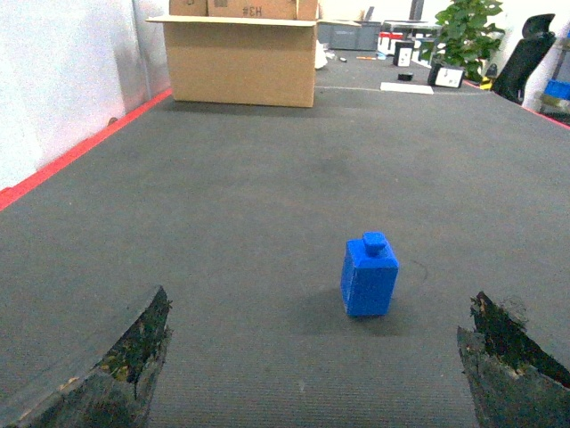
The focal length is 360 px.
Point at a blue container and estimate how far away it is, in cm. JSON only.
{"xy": [370, 267], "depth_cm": 35.6}
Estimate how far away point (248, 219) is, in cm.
55.9
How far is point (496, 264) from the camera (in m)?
0.481
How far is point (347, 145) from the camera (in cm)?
86.9
